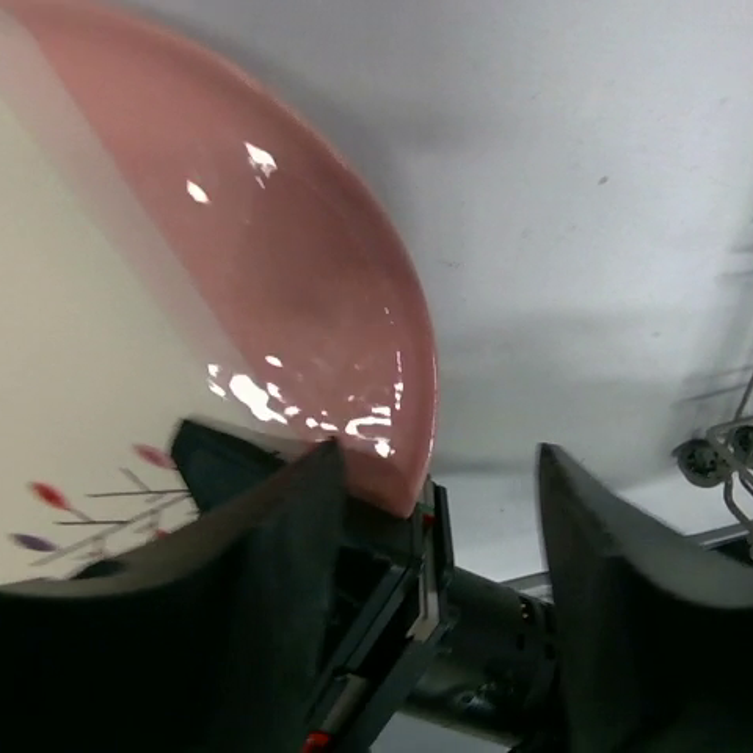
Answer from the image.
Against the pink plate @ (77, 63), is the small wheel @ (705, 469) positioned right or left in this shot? right
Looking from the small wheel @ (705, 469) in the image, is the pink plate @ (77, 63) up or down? up
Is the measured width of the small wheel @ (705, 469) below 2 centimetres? nope
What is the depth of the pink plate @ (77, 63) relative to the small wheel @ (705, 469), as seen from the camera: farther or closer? closer
